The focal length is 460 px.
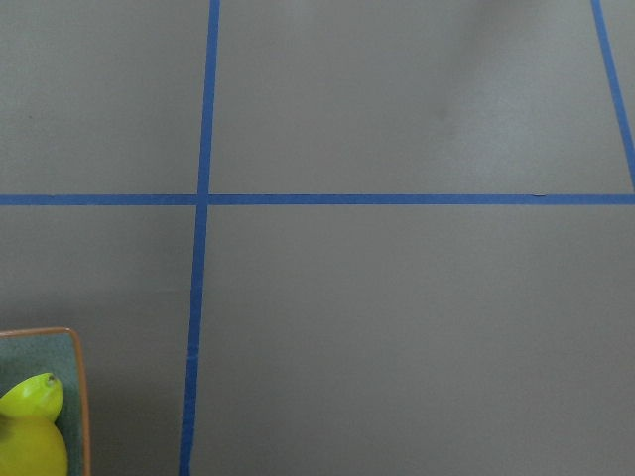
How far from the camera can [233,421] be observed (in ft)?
1.203

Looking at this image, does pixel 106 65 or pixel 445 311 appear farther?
pixel 106 65

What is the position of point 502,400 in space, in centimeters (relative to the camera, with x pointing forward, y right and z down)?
(37.6, 15.1, 13.1)

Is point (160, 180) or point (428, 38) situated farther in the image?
point (428, 38)

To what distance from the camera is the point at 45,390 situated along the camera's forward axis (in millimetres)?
295

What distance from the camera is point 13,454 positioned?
272 millimetres

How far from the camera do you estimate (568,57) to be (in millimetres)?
462

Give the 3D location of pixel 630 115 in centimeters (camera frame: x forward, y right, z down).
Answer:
(44.7, 30.5, -12.2)

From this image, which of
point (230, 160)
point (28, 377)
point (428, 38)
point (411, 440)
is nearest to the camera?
point (28, 377)

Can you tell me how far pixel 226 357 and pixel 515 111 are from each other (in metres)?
0.352

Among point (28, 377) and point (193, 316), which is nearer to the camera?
point (28, 377)

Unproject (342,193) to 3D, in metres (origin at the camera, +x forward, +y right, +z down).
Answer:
(0.419, 0.023, -0.042)

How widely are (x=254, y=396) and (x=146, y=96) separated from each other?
294 millimetres

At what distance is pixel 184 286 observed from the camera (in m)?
0.393

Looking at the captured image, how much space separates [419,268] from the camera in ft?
1.322

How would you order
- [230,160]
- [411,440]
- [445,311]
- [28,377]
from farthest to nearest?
[230,160] > [445,311] > [411,440] > [28,377]

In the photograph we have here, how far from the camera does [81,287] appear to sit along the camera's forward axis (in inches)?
15.38

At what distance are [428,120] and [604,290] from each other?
0.716 feet

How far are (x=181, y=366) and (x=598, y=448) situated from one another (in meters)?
0.344

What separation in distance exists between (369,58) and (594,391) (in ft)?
1.188

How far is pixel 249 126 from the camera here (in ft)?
1.422

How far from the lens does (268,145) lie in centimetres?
42.9

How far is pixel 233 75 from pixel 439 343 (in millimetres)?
313
